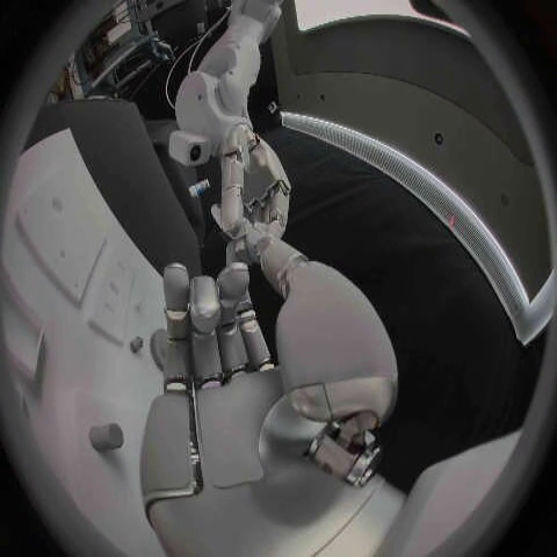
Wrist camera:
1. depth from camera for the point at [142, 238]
Its depth is about 9.9 inches.
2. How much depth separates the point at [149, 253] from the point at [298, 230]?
By about 29.6 inches.
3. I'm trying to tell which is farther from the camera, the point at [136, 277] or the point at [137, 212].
Probably the point at [137, 212].
